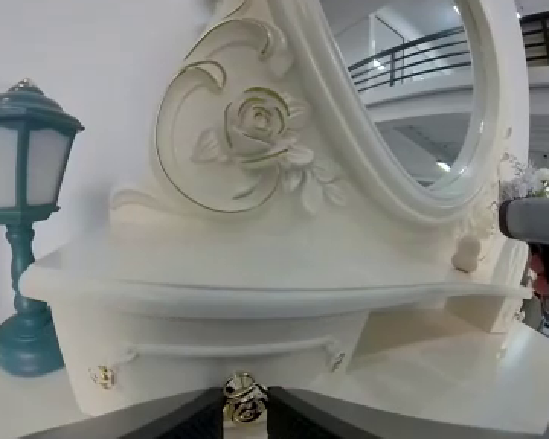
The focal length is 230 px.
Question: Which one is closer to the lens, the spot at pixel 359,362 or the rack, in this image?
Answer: I can't find the rack in this picture.

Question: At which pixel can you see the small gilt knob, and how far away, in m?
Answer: 243,401, 0.085 meters

